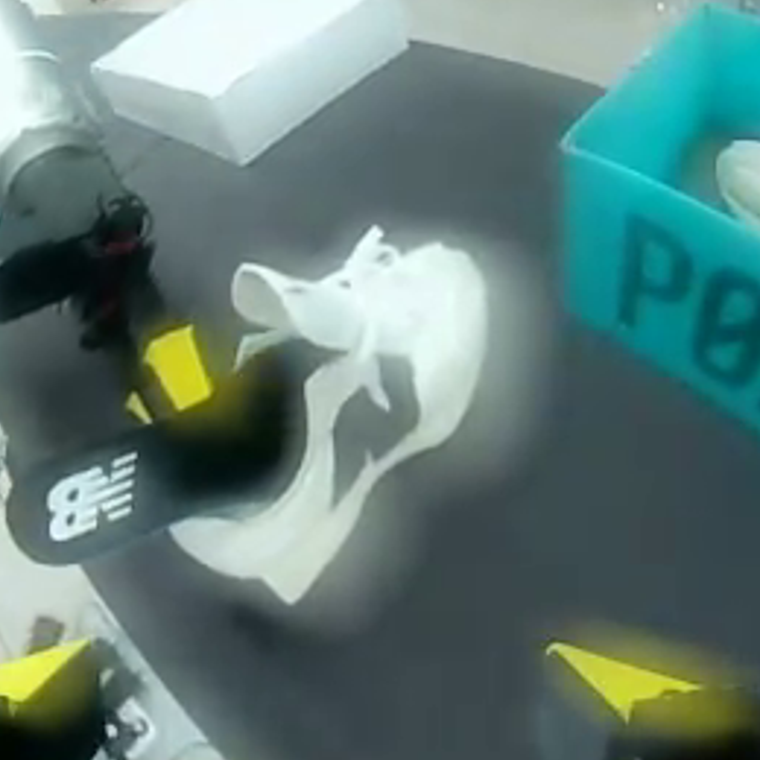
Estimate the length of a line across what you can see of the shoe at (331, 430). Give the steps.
Actual span: about 25.4 cm
Opposite edges: (289, 603), (380, 231)
Apparent span = sqrt((380 - 289)^2 + (603 - 231)^2) = 383 px
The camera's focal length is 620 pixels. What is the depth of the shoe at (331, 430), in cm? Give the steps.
Distance = focal length * actual span / apparent span = 620 * 25.4 / 383 = 41.1 cm
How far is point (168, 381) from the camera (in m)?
0.323
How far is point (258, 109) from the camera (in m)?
0.619
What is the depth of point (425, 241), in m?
0.519
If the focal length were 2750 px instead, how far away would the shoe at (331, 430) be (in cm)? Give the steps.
Distance = focal length * actual span / apparent span = 2750 * 25.4 / 383 = 182.4 cm
